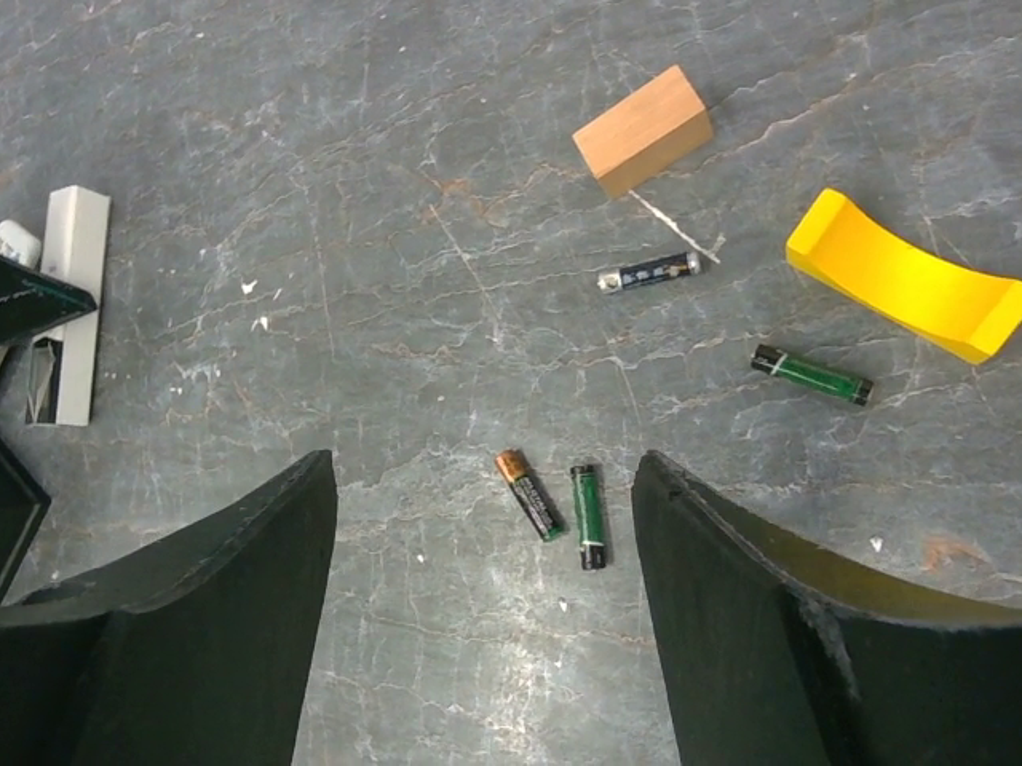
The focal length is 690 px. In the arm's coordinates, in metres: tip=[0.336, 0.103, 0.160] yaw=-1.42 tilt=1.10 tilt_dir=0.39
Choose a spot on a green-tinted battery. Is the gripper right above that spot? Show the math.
Green-tinted battery: at (582, 474)
Spot straight below the gripper: (641, 477)
Offset right in the picture ≈ -0.024 m
Offset up in the picture ≈ 0.002 m
Picture right, in the arm's axes = (cos(yaw), sin(yaw)) = (cos(-1.42), sin(-1.42)) = (0.150, -0.989)
Picture up, in the arm's axes = (-sin(yaw), cos(yaw)) = (0.989, 0.150)
Move = offset right * picture right + offset up * picture up = -0.024 * (0.150, -0.989) + 0.002 * (0.989, 0.150) = (-0.002, 0.024) m
Target = tip + move = (0.336, 0.103) + (-0.002, 0.024) = (0.334, 0.127) m
Length of the move = sqrt((-0.002)^2 + 0.024^2) = 0.024 m
Lined up (within 0.02 m)? 0.024 >= 0.02, so no
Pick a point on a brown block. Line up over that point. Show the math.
Brown block: at (652, 128)
Spot straight below the gripper: (641, 477)
Offset right in the picture ≈ 0.016 m
Offset up in the picture ≈ 0.137 m
Picture right, in the arm's axes = (cos(yaw), sin(yaw)) = (cos(-1.42), sin(-1.42)) = (0.150, -0.989)
Picture up, in the arm's axes = (-sin(yaw), cos(yaw)) = (0.989, 0.150)
Move = offset right * picture right + offset up * picture up = 0.016 * (0.150, -0.989) + 0.137 * (0.989, 0.150) = (0.138, 0.005) m
Target = tip + move = (0.336, 0.103) + (0.138, 0.005) = (0.474, 0.108) m
Length of the move = sqrt(0.138^2 + 0.005^2) = 0.138 m
Already lined up (within 0.02 m)? 0.138 >= 0.02, so no
